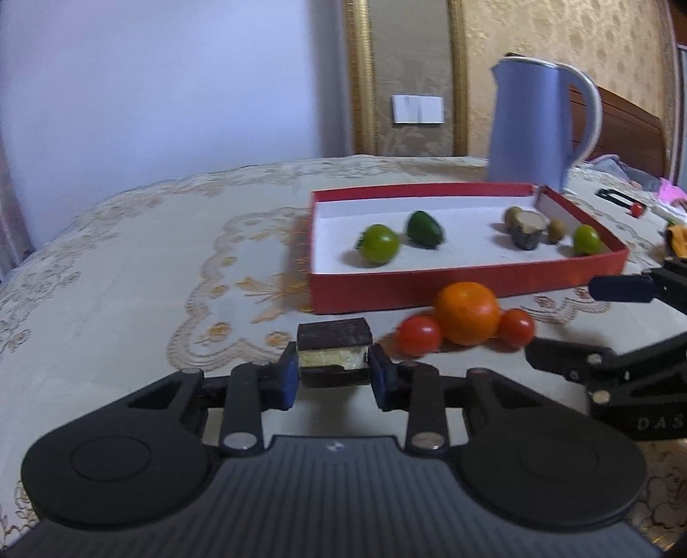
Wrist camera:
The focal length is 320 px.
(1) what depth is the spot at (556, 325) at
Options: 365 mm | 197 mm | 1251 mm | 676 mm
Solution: 197 mm
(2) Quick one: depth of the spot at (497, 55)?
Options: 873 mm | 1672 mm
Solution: 873 mm
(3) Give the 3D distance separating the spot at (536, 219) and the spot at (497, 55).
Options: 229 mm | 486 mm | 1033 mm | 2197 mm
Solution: 1033 mm
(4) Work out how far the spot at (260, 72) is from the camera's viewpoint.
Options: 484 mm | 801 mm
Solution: 801 mm
